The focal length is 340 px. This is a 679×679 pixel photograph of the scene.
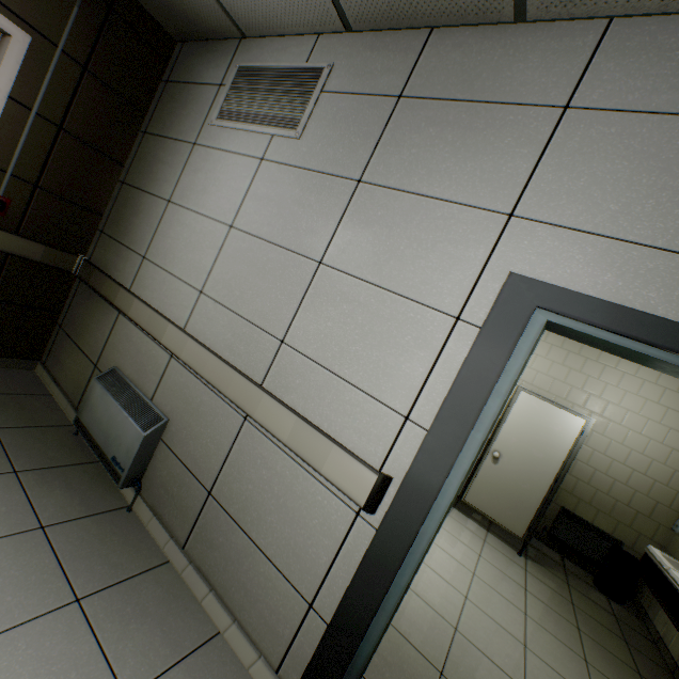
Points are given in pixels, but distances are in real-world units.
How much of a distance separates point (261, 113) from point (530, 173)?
1.81 m

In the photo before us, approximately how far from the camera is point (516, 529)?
174 inches

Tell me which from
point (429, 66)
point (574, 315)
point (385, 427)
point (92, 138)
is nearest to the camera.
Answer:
point (574, 315)

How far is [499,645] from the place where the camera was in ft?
8.56

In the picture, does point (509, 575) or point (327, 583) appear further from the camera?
point (509, 575)

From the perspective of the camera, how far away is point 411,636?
2.30m

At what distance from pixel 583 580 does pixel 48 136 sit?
7.56 m

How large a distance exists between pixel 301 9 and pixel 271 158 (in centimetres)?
86

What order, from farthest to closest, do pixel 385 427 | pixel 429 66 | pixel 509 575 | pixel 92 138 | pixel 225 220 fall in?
pixel 509 575 → pixel 92 138 → pixel 225 220 → pixel 429 66 → pixel 385 427

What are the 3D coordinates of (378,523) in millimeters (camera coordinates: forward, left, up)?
(1489, -170, -806)

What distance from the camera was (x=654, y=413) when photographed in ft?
16.0

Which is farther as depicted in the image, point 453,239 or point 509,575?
point 509,575

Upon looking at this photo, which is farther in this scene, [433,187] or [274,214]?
[274,214]

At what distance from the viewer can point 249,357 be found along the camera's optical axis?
6.62 feet

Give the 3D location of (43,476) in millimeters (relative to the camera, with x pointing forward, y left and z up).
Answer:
(2152, 1870, -868)

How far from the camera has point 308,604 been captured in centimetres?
158

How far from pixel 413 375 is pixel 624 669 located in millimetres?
3887

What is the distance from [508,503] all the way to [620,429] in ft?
7.01

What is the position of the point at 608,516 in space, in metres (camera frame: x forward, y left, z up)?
(4.91, -3.86, -2.55)

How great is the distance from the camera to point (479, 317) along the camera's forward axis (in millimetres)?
1441

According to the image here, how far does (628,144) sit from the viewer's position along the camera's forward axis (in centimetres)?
130

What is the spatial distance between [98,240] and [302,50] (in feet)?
7.80

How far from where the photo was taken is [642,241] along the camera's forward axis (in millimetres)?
1224
